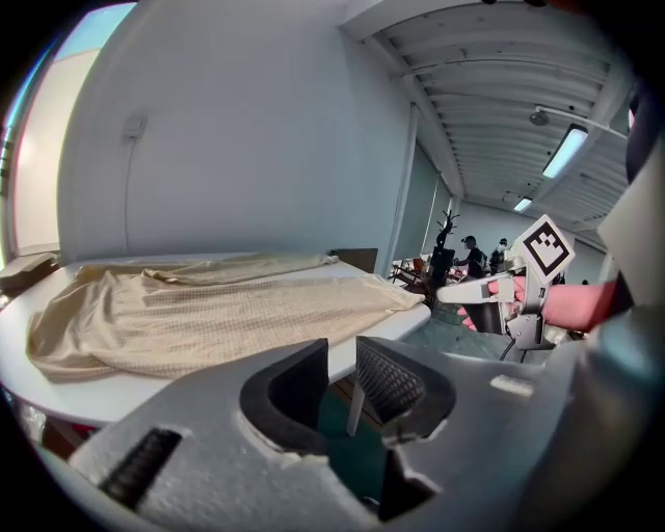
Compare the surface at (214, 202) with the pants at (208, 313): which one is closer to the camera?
pants at (208, 313)

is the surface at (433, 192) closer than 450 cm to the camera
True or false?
True.

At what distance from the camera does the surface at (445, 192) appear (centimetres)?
315.0

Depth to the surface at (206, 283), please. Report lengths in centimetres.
29.3

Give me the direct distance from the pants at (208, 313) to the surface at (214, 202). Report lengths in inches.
22.1

